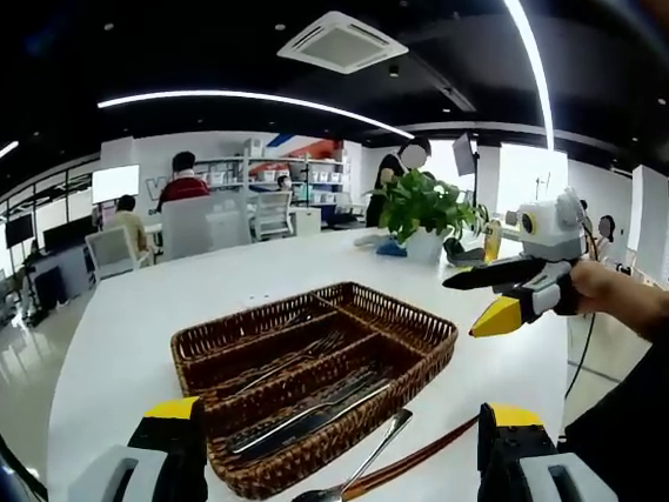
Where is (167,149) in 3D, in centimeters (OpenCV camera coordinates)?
(-303.0, -194.0, 351.7)

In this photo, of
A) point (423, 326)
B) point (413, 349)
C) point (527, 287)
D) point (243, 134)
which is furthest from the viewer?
point (243, 134)

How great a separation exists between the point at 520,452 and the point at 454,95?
14.433 feet

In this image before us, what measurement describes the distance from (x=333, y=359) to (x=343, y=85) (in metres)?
4.075

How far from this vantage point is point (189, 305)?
501mm

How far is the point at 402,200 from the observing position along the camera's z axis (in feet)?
2.582

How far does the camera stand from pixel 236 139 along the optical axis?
4203mm

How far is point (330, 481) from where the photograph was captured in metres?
0.146

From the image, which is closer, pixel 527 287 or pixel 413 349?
pixel 527 287

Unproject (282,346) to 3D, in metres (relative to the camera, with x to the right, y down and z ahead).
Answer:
(-0.076, 0.136, 0.335)

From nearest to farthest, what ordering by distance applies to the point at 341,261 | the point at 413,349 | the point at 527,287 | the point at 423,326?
the point at 527,287
the point at 413,349
the point at 423,326
the point at 341,261

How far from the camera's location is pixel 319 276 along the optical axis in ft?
2.298

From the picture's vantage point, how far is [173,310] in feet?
1.533

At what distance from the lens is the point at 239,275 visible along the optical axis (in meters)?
0.698

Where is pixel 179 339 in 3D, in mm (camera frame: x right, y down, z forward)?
(-228, 120, 294)

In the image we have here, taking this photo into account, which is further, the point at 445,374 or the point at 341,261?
the point at 341,261

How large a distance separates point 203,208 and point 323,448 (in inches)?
46.12

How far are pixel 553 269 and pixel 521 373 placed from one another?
0.641 ft

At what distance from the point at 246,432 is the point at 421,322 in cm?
30.6

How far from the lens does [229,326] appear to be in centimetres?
35.3

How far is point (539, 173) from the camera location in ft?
10.120

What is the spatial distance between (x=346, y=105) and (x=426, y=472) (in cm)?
480.2

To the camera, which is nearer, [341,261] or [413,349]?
[413,349]
